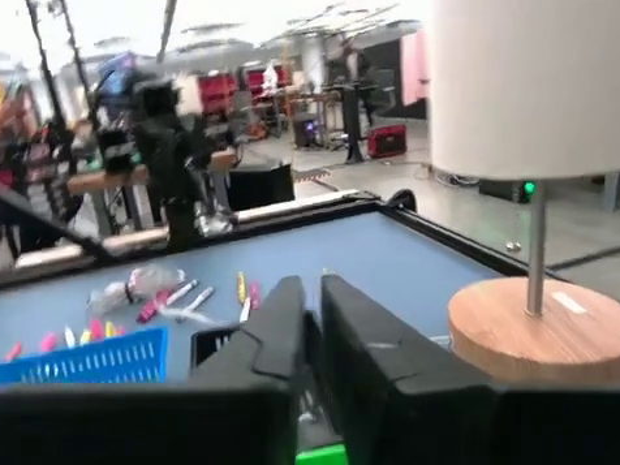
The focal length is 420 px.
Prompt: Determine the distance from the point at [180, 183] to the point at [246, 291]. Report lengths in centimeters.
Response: 25.7 centimeters

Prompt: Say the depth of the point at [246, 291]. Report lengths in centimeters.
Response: 53.9 centimeters

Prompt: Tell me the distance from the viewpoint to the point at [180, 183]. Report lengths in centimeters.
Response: 69.0 centimeters

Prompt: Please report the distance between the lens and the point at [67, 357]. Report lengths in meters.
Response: 0.357 meters

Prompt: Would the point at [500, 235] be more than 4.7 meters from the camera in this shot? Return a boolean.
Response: false

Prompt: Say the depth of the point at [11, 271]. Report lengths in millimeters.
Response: 667 millimeters

